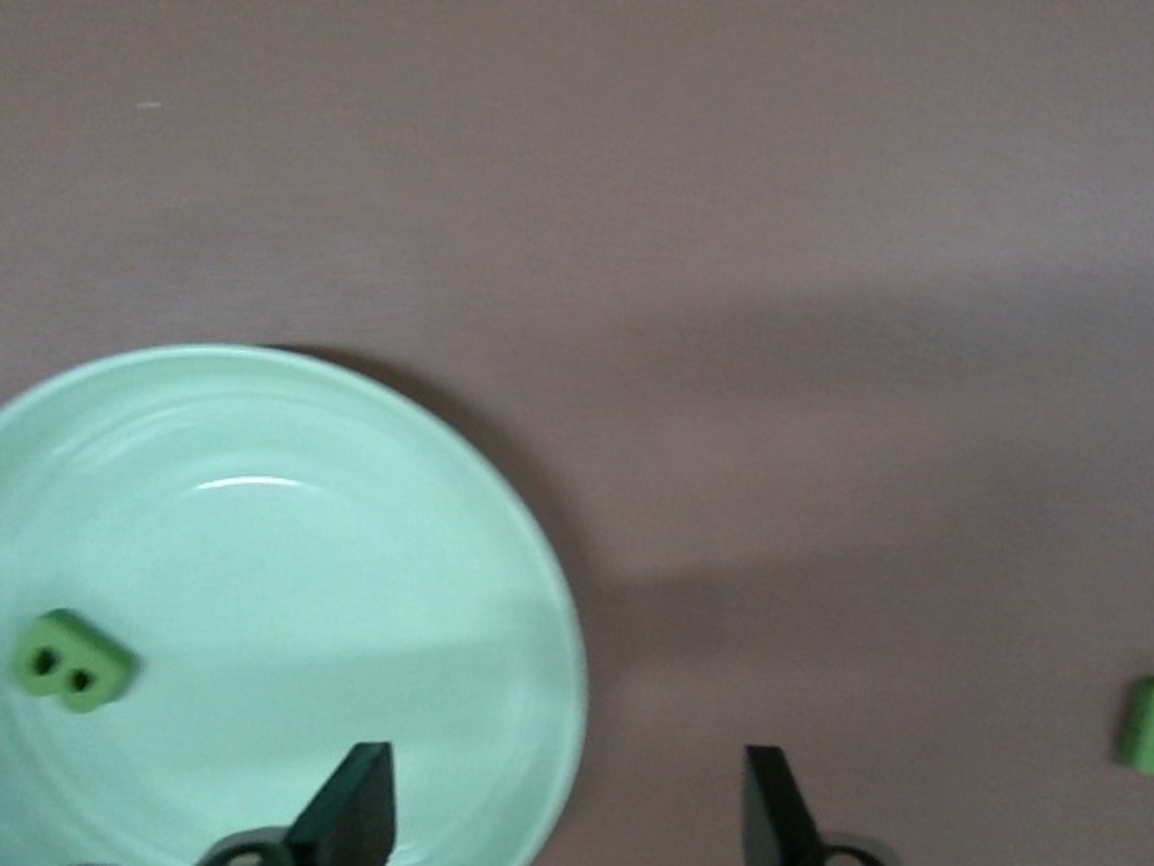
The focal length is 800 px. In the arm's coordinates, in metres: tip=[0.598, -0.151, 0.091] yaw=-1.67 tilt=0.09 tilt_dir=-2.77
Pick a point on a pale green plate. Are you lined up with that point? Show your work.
Pale green plate: pixel (324, 578)
Where the gripper would land: (571, 677)
Error right in the picture ≈ -0.077 m
Error up in the picture ≈ 0.027 m
Picture right, in the arm's axes = (cos(yaw), sin(yaw)) = (cos(-1.67), sin(-1.67)) = (-0.099, -0.995)
Picture up, in the arm's axes = (-sin(yaw), cos(yaw)) = (0.995, -0.099)
Move = error right × picture right + error up × picture up = -0.077 × (-0.099, -0.995) + 0.027 × (0.995, -0.099) = (0.034, 0.074) m
Goal = tip + move = (0.598, -0.151) + (0.034, 0.074) = (0.632, -0.077) m
Length of the move = √(0.034² + 0.074²) = 0.081 m
Lined up (within 0.02 m)? 0.081 ≥ 0.02, so no
